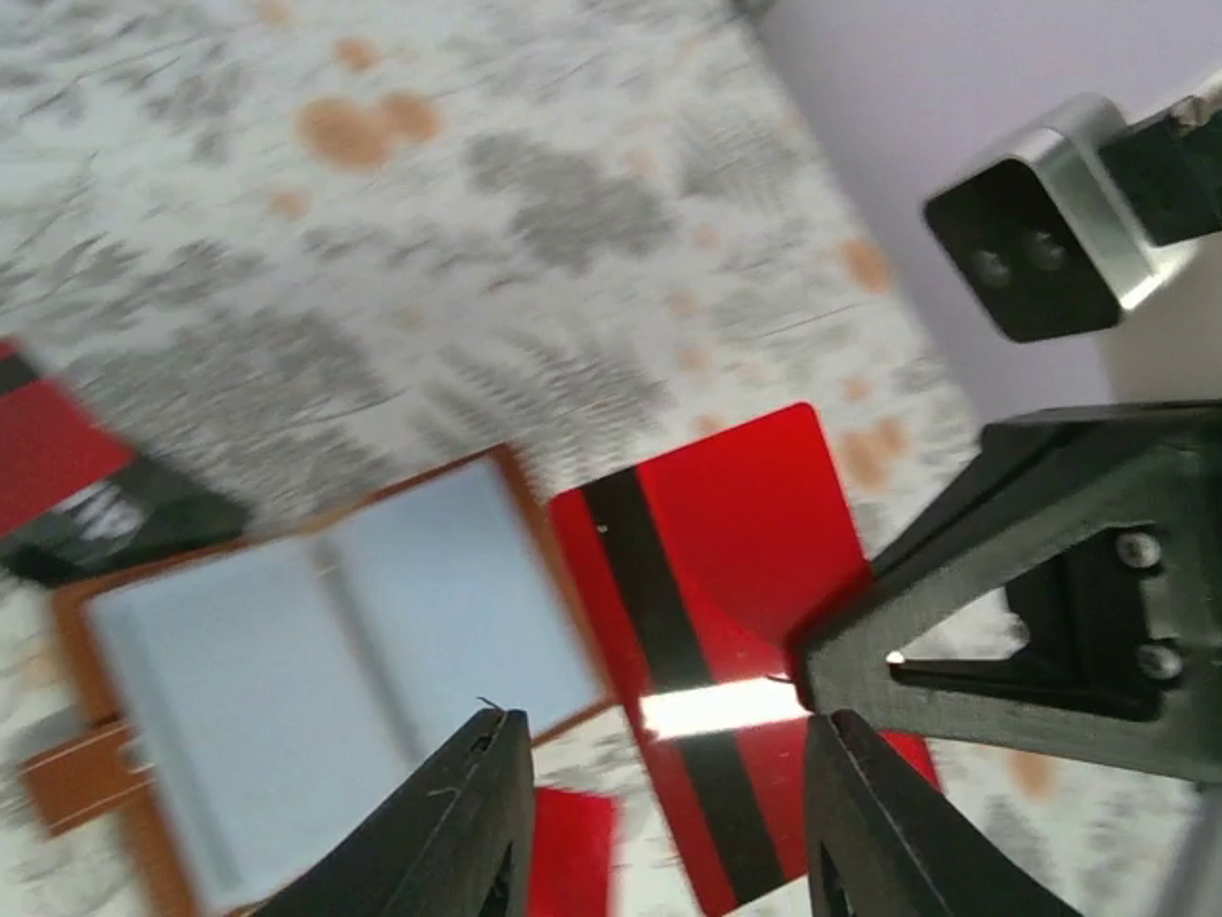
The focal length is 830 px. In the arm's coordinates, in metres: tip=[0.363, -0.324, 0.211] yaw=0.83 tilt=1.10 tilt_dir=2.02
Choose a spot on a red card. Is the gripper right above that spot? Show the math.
Red card: at (711, 545)
Where the gripper would land: (285, 866)
Gap right in the picture ≈ 0.029 m
Gap up in the picture ≈ 0.044 m
Picture right, in the arm's axes = (cos(yaw), sin(yaw)) = (cos(0.83), sin(0.83)) = (0.675, 0.738)
Picture up, in the arm's axes = (-sin(yaw), cos(yaw)) = (-0.738, 0.675)
Move = gap right × picture right + gap up × picture up = 0.029 × (0.675, 0.738) + 0.044 × (-0.738, 0.675) = (-0.013, 0.051) m
Target = tip + move = (0.363, -0.324) + (-0.013, 0.051) = (0.350, -0.273) m
Length of the move = √((-0.013)² + 0.051²) = 0.053 m
Lined up (within 0.02 m)? 0.053 ≥ 0.02, so no
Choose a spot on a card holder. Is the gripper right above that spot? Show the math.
Card holder: at (430, 562)
Where the gripper would land: (285, 866)
Gap right in the picture ≈ 0.025 m
Gap up in the picture ≈ 0.095 m
Picture right, in the arm's axes = (cos(yaw), sin(yaw)) = (cos(0.83), sin(0.83)) = (0.675, 0.738)
Picture up, in the arm's axes = (-sin(yaw), cos(yaw)) = (-0.738, 0.675)
Move = gap right × picture right + gap up × picture up = 0.025 × (0.675, 0.738) + 0.095 × (-0.738, 0.675) = (-0.053, 0.083) m
Target = tip + move = (0.363, -0.324) + (-0.053, 0.083) = (0.310, -0.241) m
Length of the move = √((-0.053)² + 0.083²) = 0.098 m
Lined up (within 0.02 m)? 0.098 ≥ 0.02, so no
